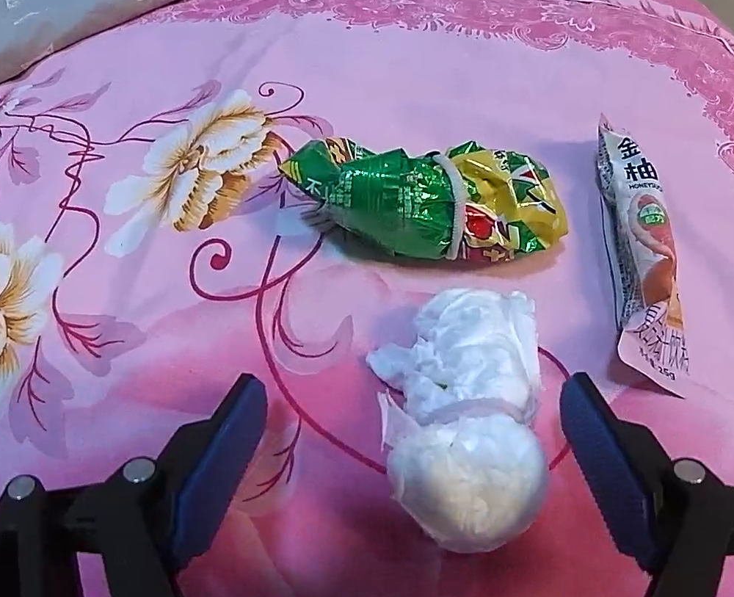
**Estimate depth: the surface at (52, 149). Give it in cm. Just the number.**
21.0

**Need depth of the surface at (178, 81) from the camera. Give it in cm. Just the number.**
24.6

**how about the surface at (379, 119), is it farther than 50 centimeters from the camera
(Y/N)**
N

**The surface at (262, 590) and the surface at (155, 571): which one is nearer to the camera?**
surface at (155, 571)

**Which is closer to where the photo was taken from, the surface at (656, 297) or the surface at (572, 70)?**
surface at (656, 297)

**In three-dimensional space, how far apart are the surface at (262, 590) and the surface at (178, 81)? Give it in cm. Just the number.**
27.3

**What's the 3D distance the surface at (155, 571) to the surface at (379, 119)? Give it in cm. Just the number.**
21.6

